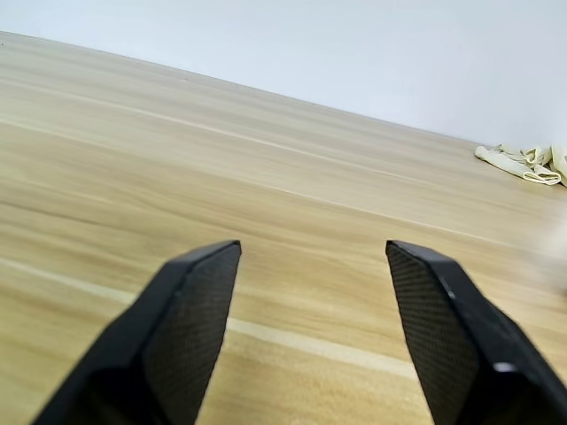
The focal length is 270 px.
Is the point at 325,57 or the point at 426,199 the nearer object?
the point at 426,199

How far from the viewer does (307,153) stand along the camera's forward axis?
367 mm

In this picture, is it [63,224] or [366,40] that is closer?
[63,224]

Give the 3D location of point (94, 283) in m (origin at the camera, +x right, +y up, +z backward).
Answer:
(-0.109, -0.031, -0.150)

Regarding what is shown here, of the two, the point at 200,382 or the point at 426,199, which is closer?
the point at 200,382

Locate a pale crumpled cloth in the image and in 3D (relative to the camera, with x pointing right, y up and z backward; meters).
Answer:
(524, 163), at (0.446, 0.123, -0.507)

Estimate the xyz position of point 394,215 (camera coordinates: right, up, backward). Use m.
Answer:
(0.111, 0.013, -0.283)

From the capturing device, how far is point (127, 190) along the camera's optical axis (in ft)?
0.722

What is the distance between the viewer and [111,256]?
167 mm

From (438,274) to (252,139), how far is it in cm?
34.0

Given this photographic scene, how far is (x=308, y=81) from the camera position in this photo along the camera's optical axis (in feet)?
1.820

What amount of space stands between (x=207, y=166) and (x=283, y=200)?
9.1 centimetres

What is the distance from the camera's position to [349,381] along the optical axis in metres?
0.134

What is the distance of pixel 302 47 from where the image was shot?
519 millimetres

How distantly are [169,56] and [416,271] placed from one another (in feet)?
2.164

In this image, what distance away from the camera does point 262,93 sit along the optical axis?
56.1 cm

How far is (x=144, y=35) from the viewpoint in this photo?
53.2cm

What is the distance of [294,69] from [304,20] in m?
0.080
